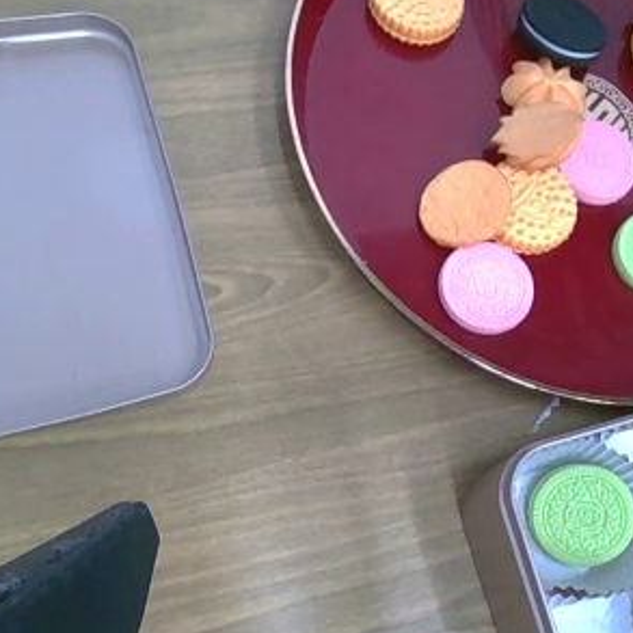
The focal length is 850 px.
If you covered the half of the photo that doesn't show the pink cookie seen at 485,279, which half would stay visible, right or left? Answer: Right.
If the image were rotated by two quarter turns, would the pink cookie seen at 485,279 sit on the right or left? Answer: Left.
